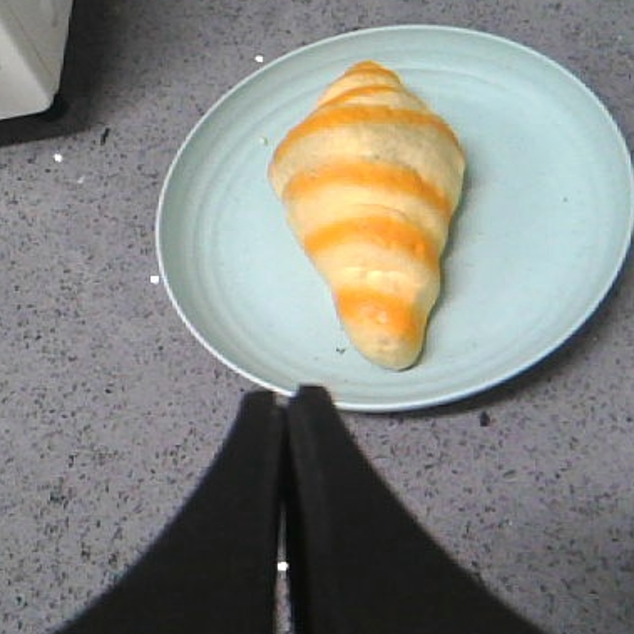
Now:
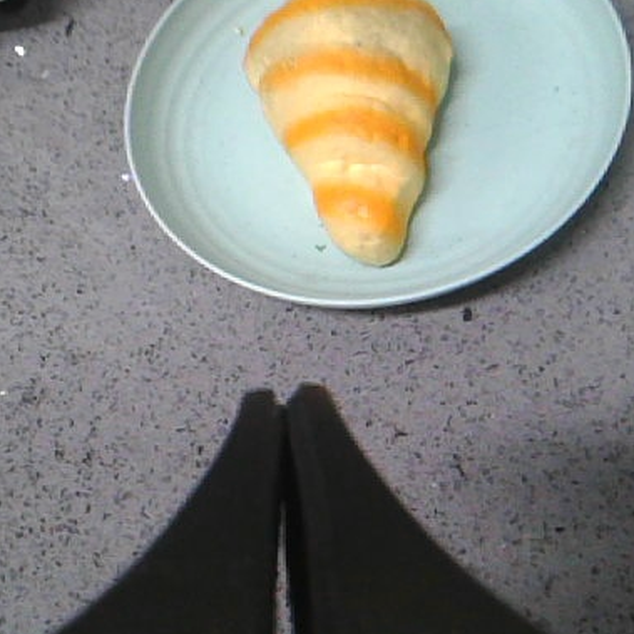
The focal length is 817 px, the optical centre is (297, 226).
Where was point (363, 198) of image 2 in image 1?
[382, 303]
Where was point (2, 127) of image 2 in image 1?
[39, 230]
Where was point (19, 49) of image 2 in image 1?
[57, 156]
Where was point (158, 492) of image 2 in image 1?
hidden
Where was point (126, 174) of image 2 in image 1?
[155, 276]
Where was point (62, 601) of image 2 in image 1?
out of view
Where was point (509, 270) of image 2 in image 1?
[524, 375]
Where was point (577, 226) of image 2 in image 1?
[589, 333]
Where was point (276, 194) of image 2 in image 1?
[298, 298]
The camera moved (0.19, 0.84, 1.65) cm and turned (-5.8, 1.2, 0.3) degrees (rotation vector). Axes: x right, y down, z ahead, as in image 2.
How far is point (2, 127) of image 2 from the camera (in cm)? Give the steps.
Match in image 1: (39, 230)
Lens distortion: small
With the camera's turn undone = (39, 230) rotated by (5.8, -1.2, -0.3) degrees = (19, 148)
Disparity in y = 148 − 127 = 21 px
Pixels from centre = 148 − 226 = -78 px
Depth = (focal length × move down − pixels from centre × move ahead) / disparity = (817 × 0.84 − (-78) × 1.65) / 21 = (686.28 − (-128.7)) / 21 = 814.98 / 21 = 38.8 cm
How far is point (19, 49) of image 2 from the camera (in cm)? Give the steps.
Match in image 1: (57, 156)
Lens distortion: small
With the camera's turn undone = (57, 156) rotated by (5.8, -1.2, -0.3) degrees = (34, 72)
Disparity in y = 72 − 49 = 23 px
Pixels from centre = 72 − 226 = -154 px
Depth = (focal length × move down − pixels from centre × move ahead) / disparity = (817 × 0.84 − (-154) × 1.65) / 23 = (686.28 − (-254.1)) / 23 = 940.38 / 23 = 40.9 cm
